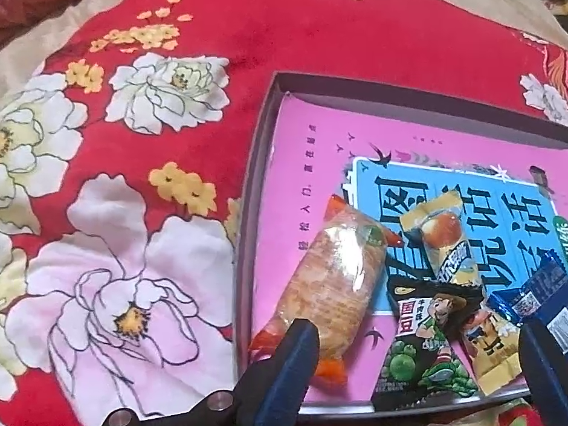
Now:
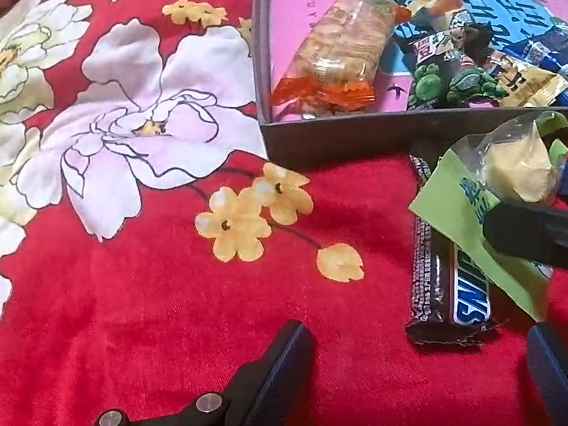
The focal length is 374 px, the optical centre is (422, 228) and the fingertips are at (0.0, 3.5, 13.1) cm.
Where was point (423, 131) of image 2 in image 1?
[388, 420]
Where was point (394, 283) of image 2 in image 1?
out of view
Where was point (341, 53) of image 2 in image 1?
[322, 319]
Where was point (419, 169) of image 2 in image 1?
out of view
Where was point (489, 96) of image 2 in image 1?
[458, 390]
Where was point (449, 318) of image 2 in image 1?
out of view
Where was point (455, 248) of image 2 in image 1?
out of view
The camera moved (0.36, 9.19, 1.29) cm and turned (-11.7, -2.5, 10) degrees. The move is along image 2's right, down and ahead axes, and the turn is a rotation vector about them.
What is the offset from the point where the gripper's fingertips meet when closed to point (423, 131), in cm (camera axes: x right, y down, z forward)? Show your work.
In image 1: (388, 420)
Lens distortion: too large to triangulate
Depth ~ 14.8 cm
Right of the camera ~ 0.0 cm
Down from the camera ~ -4.0 cm
From the fingertips = (right, down, depth) - fingertips = (0.0, -4.0, 14.8) - (0.0, 3.5, 13.1) = (0.0, -7.5, 1.7) cm
Would the fingertips close on that exact spot? no
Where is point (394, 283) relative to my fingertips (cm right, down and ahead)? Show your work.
In image 1: out of view, so can't triangulate
Depth ~ 13.8 cm
Right of the camera = (x - centre x) * depth / focal length = (394 - 422) * 13.8 / 374 = -1.0 cm
Down from the camera = (y - centre y) * depth / focal length = (283 - 228) * 13.8 / 374 = 2.0 cm
From the fingertips = (right, down, depth) - fingertips = (-1.0, 2.0, 13.8) - (0.0, 3.5, 13.1) = (-1.0, -1.5, 0.7) cm
Would the fingertips close on that exact spot? maybe
